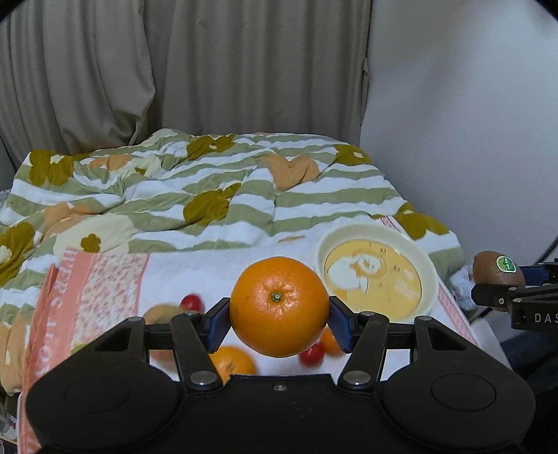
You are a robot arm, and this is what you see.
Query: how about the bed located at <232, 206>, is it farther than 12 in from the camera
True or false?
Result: True
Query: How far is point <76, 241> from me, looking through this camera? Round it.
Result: Estimated at 23 in.
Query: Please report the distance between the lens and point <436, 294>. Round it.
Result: It's about 13 in away.
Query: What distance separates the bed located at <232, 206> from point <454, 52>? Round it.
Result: 38 in or so.
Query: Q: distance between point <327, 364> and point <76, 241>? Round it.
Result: Approximately 29 in.
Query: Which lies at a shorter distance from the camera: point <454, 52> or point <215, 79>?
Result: Point <454, 52> is nearer.
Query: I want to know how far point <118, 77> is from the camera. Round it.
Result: Approximately 33 in.
